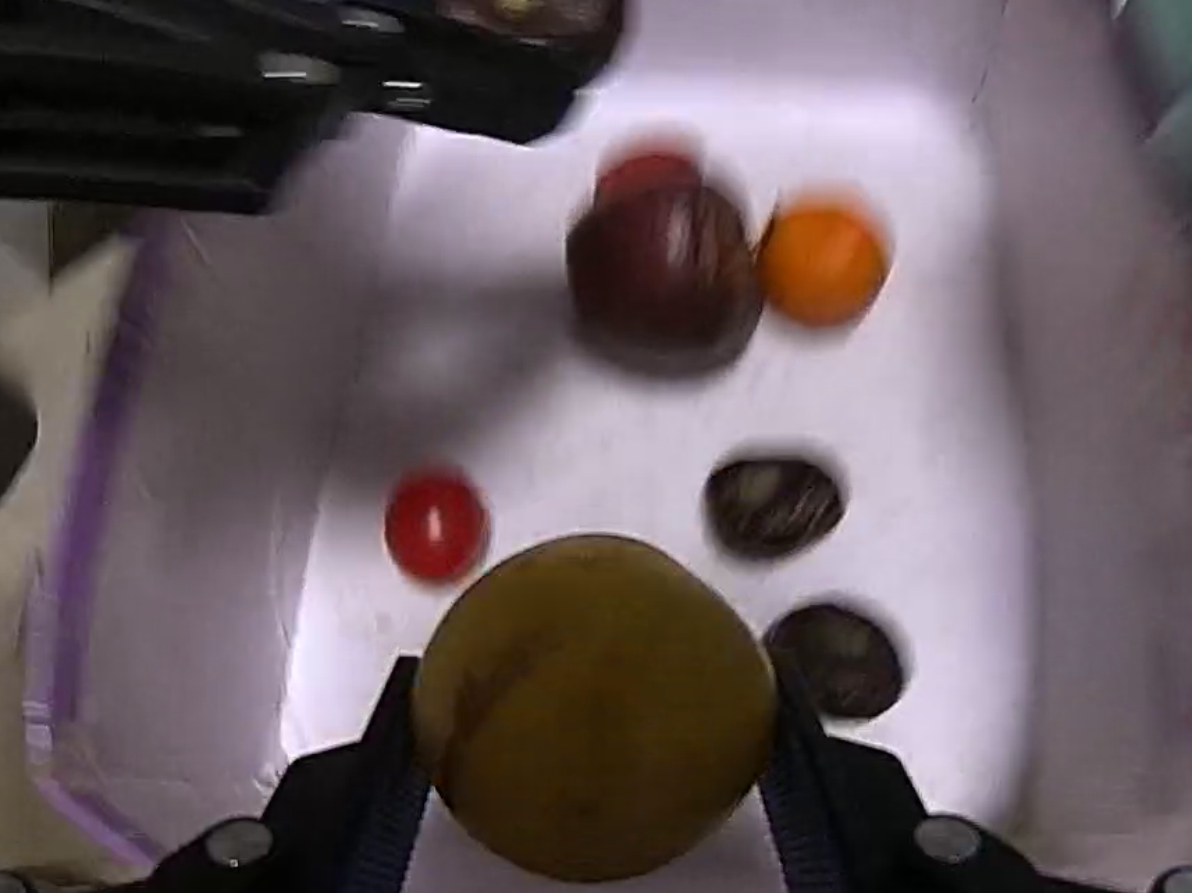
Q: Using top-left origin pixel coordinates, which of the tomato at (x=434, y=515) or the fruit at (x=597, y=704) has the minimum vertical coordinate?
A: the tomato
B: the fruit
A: A
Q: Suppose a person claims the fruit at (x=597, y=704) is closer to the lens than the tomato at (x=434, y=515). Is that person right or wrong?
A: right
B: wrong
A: A
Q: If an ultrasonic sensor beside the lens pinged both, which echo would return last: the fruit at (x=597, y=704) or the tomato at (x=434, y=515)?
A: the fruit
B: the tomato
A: B
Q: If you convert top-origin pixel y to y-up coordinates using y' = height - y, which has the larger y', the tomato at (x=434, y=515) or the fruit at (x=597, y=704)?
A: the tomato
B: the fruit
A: A
